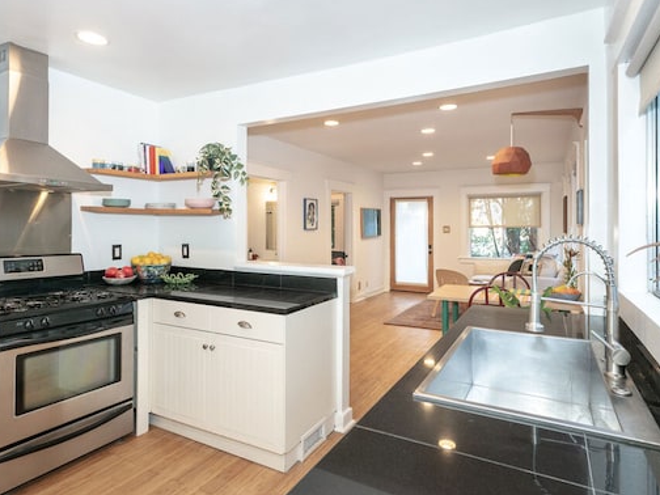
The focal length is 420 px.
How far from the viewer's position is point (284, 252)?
5240 mm

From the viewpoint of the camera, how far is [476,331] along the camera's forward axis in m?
1.64

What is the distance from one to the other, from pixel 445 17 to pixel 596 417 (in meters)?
1.88

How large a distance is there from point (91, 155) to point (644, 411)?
338 centimetres

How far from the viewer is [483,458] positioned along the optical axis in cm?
76

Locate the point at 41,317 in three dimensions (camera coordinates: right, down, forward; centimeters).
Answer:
(-144, 35, 209)

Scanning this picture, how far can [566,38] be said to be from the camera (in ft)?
6.88

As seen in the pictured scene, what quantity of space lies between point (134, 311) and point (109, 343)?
0.24m

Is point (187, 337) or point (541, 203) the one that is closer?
point (187, 337)

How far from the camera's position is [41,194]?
2.73 m

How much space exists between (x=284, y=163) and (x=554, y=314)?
12.8 ft

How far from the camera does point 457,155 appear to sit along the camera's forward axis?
6.26 m

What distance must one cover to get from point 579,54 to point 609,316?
1.49m

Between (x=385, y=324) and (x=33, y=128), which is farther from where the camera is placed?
(x=385, y=324)

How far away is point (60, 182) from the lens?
2.37 metres

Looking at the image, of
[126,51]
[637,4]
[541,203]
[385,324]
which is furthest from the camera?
[541,203]

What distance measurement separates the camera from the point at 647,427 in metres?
0.86

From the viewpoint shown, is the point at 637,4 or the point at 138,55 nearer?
the point at 637,4

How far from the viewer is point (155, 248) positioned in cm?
352

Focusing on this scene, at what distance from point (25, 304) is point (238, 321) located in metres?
1.12

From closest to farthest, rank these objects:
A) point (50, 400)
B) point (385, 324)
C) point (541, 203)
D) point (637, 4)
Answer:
point (637, 4)
point (50, 400)
point (385, 324)
point (541, 203)

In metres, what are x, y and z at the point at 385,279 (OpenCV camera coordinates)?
(1.12, 0.65, 8.41)

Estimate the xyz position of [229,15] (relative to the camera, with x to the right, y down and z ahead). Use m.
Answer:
(-0.50, -1.16, 2.11)
